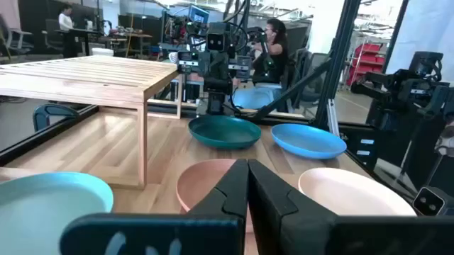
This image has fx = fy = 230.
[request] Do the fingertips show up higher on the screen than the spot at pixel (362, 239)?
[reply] Yes.
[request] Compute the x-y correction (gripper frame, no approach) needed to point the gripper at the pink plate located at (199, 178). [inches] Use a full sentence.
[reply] The gripper should go 2.6 inches to the left and 7.0 inches down.
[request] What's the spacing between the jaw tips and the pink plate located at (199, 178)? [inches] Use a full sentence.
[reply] The gap between the jaw tips and the pink plate located at (199, 178) is about 13.3 inches.
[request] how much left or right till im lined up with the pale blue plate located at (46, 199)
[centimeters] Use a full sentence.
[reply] The left/right displacement of the pale blue plate located at (46, 199) relative to the tool tip is 27.8 centimeters to the left.
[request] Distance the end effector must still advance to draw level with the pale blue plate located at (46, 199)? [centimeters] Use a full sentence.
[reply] In the pointing direction, the distance still to close between the jaws and the pale blue plate located at (46, 199) is 18.0 centimeters.
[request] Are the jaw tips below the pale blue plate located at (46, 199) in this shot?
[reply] No.
